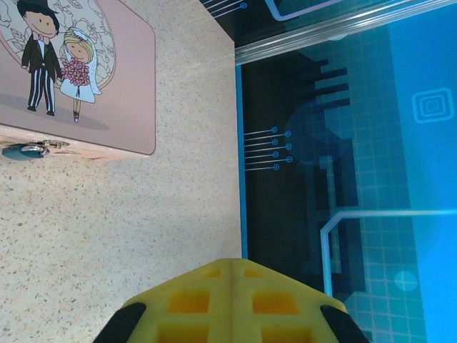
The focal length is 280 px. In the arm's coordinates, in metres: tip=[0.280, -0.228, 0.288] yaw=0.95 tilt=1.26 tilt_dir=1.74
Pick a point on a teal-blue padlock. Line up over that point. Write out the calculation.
Teal-blue padlock: at (20, 151)
Spot straight below the gripper: left of the picture
Error right in the picture ≈ 0.043 m
Error up in the picture ≈ 0.093 m
Picture right, in the arm's axes = (cos(yaw), sin(yaw)) = (cos(0.95), sin(0.95)) = (0.582, 0.813)
Picture up, in the arm's axes = (-sin(yaw), cos(yaw)) = (-0.813, 0.582)
Move = error right × picture right + error up × picture up = 0.043 × (0.582, 0.813) + 0.093 × (-0.813, 0.582) = (-0.051, 0.089) m
Target = tip + move = (0.280, -0.228) + (-0.051, 0.089) = (0.229, -0.139) m
Length of the move = √((-0.051)² + 0.089²) = 0.103 m
Already lined up (within 0.02 m)? 0.103 ≥ 0.02, so no
